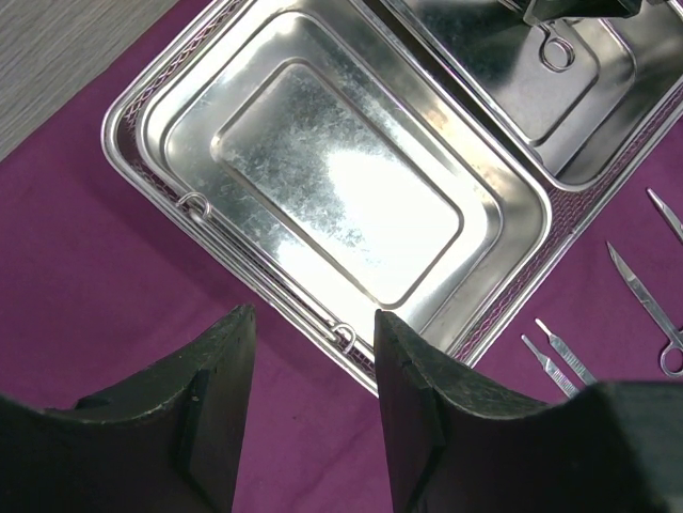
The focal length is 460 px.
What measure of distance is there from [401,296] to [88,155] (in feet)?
0.765

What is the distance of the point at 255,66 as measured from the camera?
30.8 cm

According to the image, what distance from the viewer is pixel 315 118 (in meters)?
0.318

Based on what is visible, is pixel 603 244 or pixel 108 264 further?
pixel 603 244

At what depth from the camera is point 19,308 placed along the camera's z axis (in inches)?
11.15

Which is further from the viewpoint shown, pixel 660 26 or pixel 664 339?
pixel 664 339

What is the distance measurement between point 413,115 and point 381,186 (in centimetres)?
5.6

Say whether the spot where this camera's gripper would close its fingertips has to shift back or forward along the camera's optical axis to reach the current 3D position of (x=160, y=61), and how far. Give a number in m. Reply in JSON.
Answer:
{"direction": "forward", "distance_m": 0.088}

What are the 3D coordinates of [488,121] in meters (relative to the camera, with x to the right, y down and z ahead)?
(0.095, -0.088, 0.306)

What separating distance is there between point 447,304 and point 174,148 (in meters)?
0.219

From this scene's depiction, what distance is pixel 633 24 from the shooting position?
0.354 metres

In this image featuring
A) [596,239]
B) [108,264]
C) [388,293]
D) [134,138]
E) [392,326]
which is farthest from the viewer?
[596,239]

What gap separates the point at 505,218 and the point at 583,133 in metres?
0.098

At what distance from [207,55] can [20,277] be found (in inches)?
7.22

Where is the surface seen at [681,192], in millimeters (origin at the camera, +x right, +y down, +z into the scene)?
(282, -53, 394)

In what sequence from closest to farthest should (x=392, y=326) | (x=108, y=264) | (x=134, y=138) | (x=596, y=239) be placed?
(x=392, y=326) < (x=134, y=138) < (x=108, y=264) < (x=596, y=239)

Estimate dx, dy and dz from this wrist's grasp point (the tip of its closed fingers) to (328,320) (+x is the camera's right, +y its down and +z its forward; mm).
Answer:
(2, 18, 116)

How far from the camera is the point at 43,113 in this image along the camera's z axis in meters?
0.285

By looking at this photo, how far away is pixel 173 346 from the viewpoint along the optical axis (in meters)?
0.305

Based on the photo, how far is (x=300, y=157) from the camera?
317mm

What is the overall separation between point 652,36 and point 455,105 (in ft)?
0.579

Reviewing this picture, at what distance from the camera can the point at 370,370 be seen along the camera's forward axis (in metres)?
0.270

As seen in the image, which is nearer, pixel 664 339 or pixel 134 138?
pixel 134 138

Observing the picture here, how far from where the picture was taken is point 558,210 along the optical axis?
1.013ft

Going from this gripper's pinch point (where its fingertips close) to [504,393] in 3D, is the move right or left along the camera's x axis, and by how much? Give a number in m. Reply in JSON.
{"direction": "right", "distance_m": 0.037}

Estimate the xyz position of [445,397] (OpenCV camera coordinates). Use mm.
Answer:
(17, 22, 74)

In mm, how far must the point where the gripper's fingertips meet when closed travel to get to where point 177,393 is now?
76
